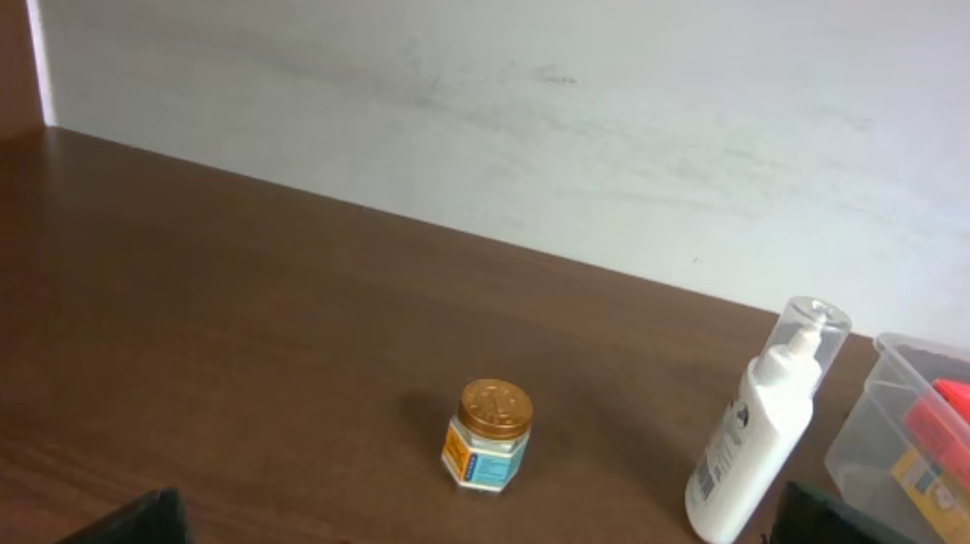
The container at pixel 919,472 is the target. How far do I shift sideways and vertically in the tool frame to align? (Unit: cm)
Right by 24.0 centimeters; down by 15.7 centimeters
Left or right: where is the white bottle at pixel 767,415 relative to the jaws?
Right
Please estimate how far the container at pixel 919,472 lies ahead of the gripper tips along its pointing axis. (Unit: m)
0.186 meters
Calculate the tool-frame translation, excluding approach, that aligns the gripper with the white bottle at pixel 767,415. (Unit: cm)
Right by 13.1 centimeters; down by 9.8 centimeters
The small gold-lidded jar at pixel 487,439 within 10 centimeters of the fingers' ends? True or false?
False
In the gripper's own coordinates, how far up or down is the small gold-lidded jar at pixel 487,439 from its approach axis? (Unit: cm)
Down by 12.2 centimeters
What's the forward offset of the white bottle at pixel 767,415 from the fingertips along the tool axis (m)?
0.159 meters
